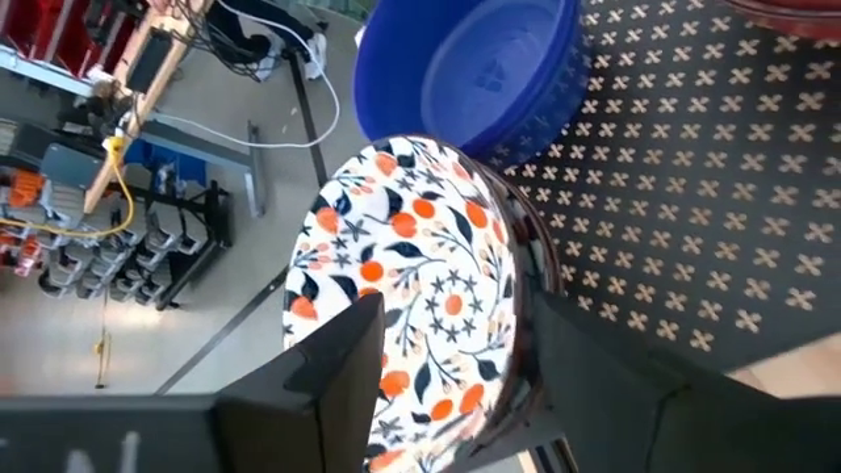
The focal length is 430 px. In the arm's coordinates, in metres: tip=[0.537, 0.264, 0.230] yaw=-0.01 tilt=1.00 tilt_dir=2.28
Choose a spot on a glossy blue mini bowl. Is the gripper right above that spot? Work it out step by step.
Glossy blue mini bowl: pixel (473, 66)
Going straight down, the gripper lands at: (498, 321)
Gap right in the picture ≈ -0.047 m
Gap up in the picture ≈ 0.153 m
Picture right, in the arm's axes = (cos(yaw), sin(yaw)) = (cos(-0.01), sin(-0.01)) = (1.000, -0.010)
Picture up, in the arm's axes = (-sin(yaw), cos(yaw)) = (0.010, 1.000)
Move = gap right × picture right + gap up × picture up = -0.047 × (1.000, -0.010) + 0.153 × (0.010, 1.000) = (-0.045, 0.153) m
Target = tip + move = (0.537, 0.264) + (-0.045, 0.153) = (0.492, 0.417) m
Distance to move = √((-0.045)² + 0.153²) = 0.159 m
Lined up (within 0.02 m)? 0.159 ≥ 0.02, so no
